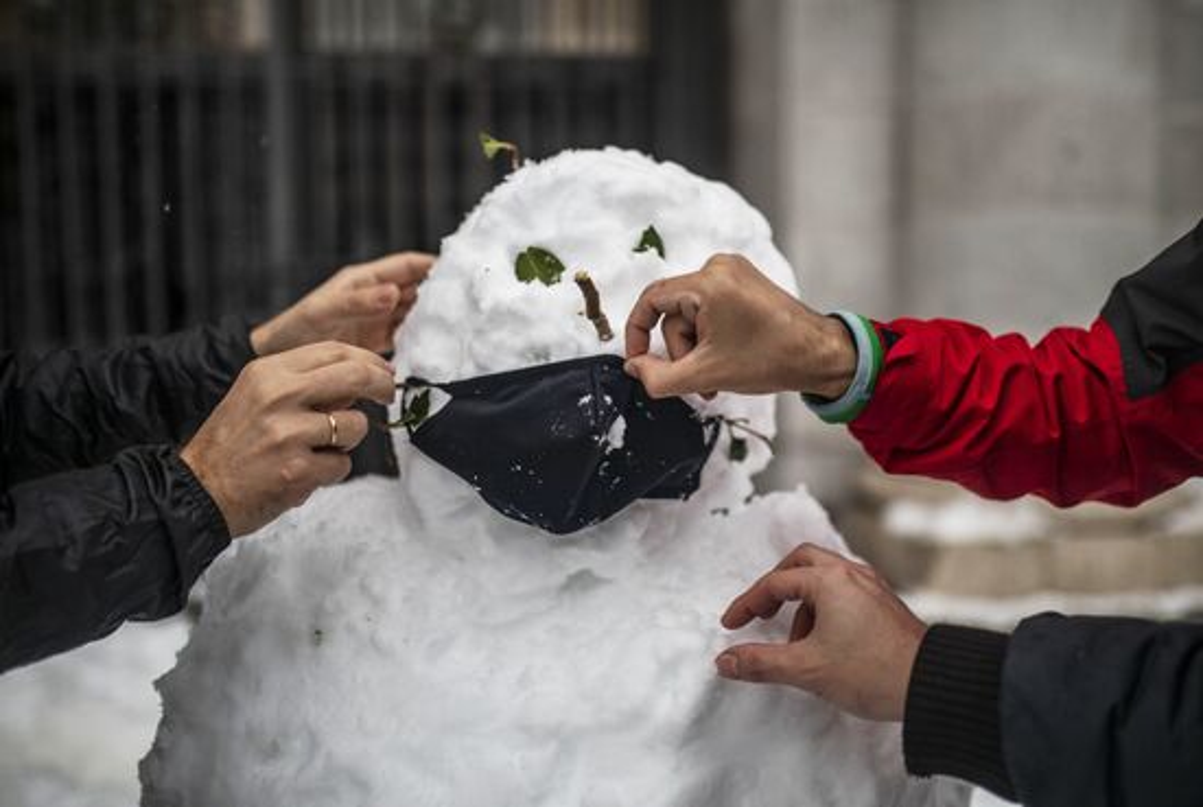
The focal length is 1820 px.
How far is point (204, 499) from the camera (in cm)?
110.7
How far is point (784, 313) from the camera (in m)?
1.129
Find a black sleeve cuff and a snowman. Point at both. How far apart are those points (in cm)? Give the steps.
Black sleeve cuff: at (956, 707), depth ≈ 104.1 cm
Snowman: at (530, 556), depth ≈ 119.7 cm
Difference in the image plane ≈ 26.1 cm
Depth difference = 119.7 − 104.1 = 15.6 cm
Straight-line distance = √(difference in the image plane² + depth difference²) = √(26.1² + 15.6²) = 30.4 cm
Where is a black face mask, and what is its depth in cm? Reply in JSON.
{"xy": [565, 442], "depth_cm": 115.1}
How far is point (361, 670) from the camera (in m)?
1.161
